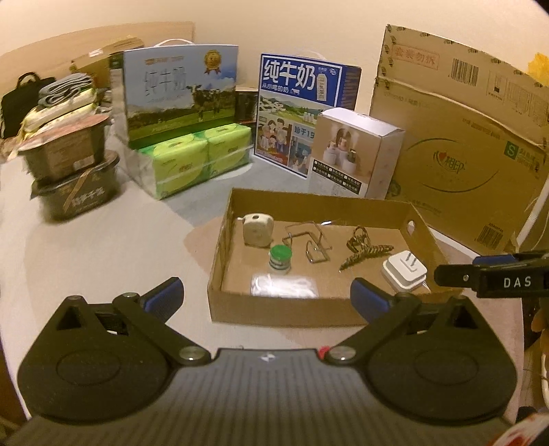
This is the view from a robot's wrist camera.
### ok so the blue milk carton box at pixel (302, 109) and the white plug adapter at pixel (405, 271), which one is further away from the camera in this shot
The blue milk carton box.

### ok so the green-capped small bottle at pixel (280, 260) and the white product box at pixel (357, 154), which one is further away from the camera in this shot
The white product box.

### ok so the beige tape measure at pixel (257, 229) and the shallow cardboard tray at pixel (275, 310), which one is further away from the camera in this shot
The beige tape measure.

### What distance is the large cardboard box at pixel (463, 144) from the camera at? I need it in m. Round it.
0.36 m.

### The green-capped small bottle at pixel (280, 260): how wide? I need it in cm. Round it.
3 cm.

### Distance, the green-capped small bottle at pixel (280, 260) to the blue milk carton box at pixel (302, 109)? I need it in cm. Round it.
35 cm.

